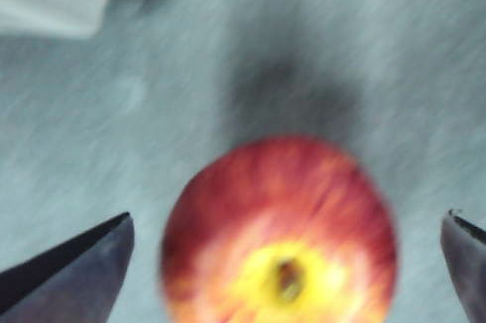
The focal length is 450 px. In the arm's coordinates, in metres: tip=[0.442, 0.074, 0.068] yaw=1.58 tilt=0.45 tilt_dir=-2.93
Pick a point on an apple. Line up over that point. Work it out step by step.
Apple: pixel (278, 256)
Going straight down, the gripper lands at: (293, 224)
Gap right in the image ≈ -0.003 m
Gap up in the image ≈ -0.007 m
Image right, in the arm's axes = (cos(yaw), sin(yaw)) = (cos(1.58), sin(1.58)) = (-0.009, 1.000)
Image up, in the arm's axes = (-sin(yaw), cos(yaw)) = (-1.000, -0.009)
Move = gap right * image right + gap up * image up = -0.003 * (-0.009, 1.000) + (-0.007) * (-1.000, -0.009) = (0.007, -0.003) m
New position = tip + move = (0.442, 0.074) + (0.007, -0.003) = (0.449, 0.071) m
Length of the move = sqrt(0.007^2 + (-0.003)^2) = 0.008 m
Lined up to begin with (within 0.02 m)? 0.008 < 0.02, so yes
